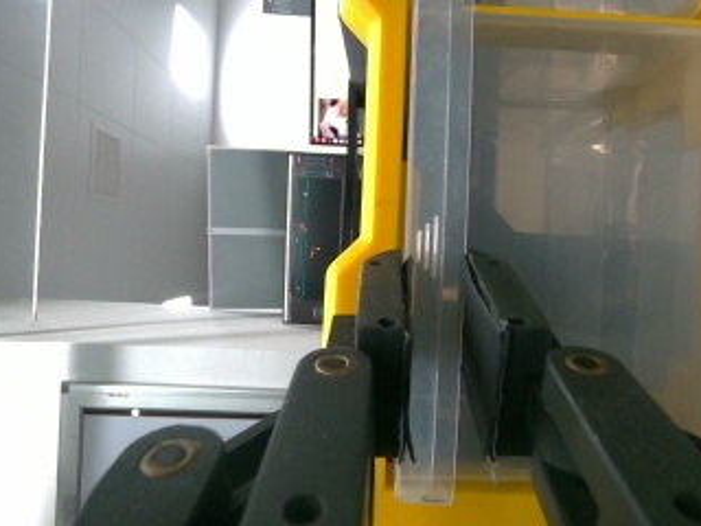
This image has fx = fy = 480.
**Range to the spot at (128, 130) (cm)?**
299.7 cm.

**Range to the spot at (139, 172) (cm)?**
308.2 cm.

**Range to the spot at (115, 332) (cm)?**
145.4 cm.

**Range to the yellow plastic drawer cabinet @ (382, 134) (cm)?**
9.4 cm.

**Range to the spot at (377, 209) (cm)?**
9.3 cm.

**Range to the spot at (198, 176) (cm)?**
374.5 cm.

